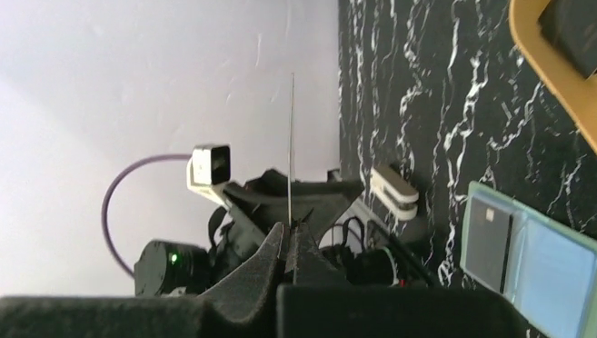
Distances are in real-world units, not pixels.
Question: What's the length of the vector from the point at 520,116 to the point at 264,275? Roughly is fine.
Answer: 13 inches

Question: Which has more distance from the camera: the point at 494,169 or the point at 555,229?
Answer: the point at 494,169

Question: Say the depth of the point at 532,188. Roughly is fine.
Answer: 13 inches

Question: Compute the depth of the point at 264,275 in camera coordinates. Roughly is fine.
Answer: 3 inches

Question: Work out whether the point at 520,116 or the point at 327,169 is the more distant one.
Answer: the point at 327,169

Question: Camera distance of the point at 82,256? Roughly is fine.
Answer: 31 inches

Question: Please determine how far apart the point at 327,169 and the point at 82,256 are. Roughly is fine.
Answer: 21 inches

